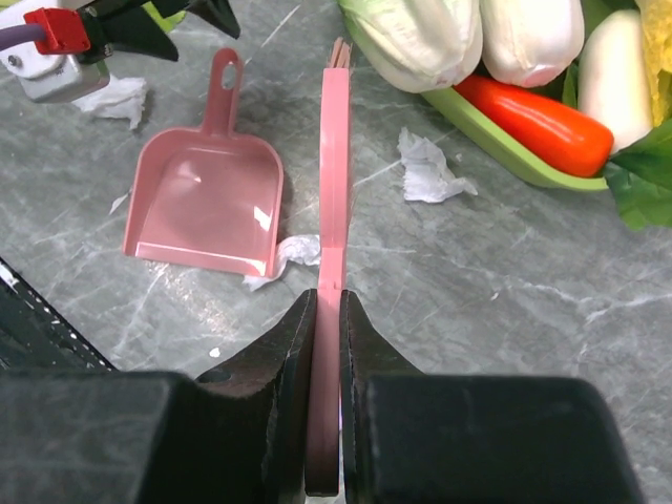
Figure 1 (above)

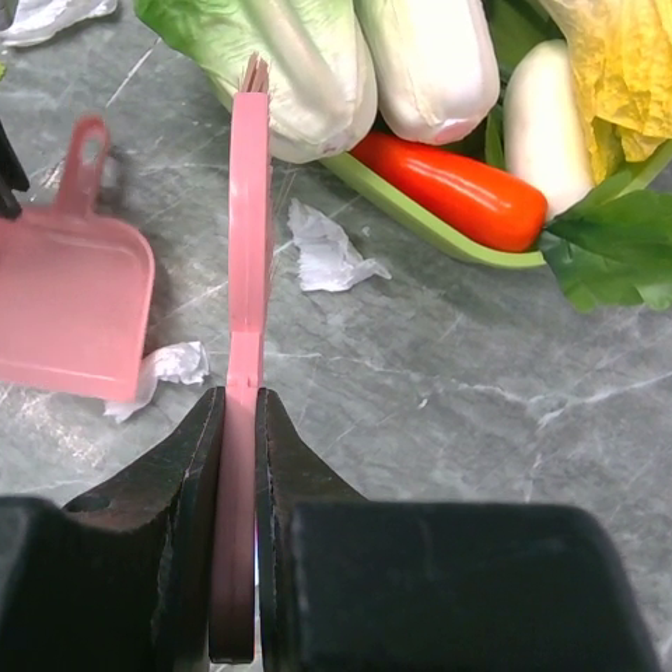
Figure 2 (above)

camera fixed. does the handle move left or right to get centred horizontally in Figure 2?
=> right
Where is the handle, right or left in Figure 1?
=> left
